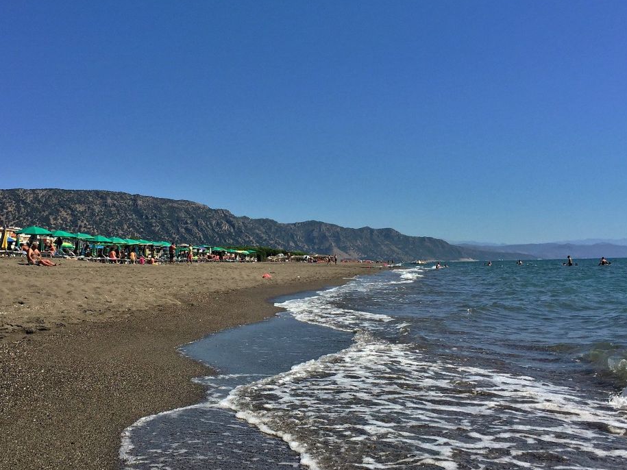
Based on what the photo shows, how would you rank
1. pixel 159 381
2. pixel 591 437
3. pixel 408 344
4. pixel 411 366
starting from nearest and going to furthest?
pixel 591 437 → pixel 159 381 → pixel 411 366 → pixel 408 344

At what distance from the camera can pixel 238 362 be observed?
909cm

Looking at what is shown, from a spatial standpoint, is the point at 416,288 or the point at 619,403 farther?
the point at 416,288

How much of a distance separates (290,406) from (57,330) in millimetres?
6475

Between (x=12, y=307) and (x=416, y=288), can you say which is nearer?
(x=12, y=307)

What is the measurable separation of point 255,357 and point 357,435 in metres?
4.47

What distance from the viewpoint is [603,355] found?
10509 mm

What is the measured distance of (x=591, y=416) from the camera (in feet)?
21.7

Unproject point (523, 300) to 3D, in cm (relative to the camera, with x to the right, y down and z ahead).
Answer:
(1034, 326, 2394)

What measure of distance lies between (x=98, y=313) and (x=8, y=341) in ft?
12.1

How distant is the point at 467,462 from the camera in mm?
4837

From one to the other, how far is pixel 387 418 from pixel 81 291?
11361 mm

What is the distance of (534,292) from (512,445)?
26.3 metres

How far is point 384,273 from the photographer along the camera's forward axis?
69405 mm

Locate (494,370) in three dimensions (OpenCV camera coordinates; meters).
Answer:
(3.38, 2.57, 9.09)

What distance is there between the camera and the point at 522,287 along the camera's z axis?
33.9m

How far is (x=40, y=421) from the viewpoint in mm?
5056

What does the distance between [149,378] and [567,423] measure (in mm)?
5973

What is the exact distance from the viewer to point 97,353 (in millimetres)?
8544

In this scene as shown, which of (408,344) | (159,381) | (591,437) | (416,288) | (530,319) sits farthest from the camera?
(416,288)

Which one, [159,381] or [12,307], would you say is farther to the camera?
[12,307]

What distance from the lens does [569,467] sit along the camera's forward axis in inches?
191

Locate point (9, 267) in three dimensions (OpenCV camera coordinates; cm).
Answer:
(-1349, 147, 1986)
